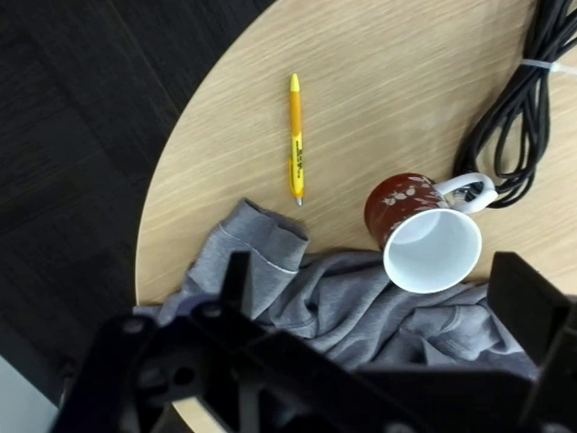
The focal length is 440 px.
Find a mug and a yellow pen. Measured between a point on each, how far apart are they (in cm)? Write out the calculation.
Mug: at (425, 233), depth ≈ 47.7 cm
Yellow pen: at (295, 163), depth ≈ 46.3 cm
Gap across the image ≈ 16.0 cm
Depth gap = 47.7 − 46.3 = 1.4 cm
Total distance = √(gap across the image² + depth gap²) = √(16.0² + 1.4²) = 16.1 cm
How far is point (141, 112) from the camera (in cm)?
108.5
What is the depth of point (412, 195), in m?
0.438
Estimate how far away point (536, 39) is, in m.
0.415
